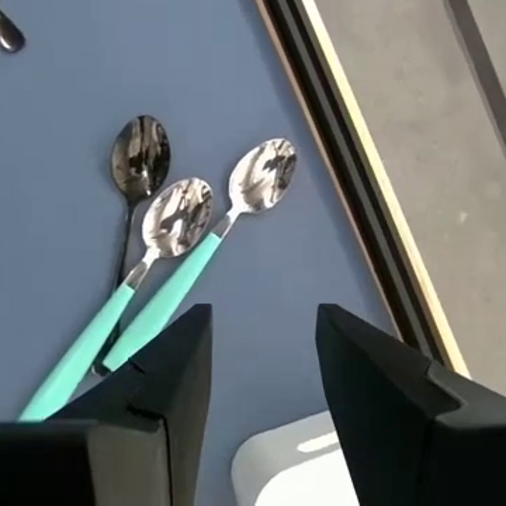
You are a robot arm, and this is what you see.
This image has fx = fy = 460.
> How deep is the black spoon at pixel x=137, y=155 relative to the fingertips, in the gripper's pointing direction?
roughly 0.207 metres
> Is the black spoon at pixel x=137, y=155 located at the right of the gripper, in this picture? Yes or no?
no
